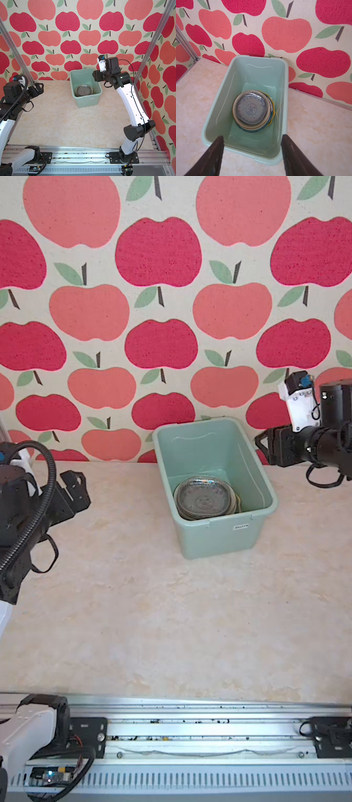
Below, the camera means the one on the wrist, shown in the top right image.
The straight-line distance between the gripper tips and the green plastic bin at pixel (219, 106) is 12.2 inches.
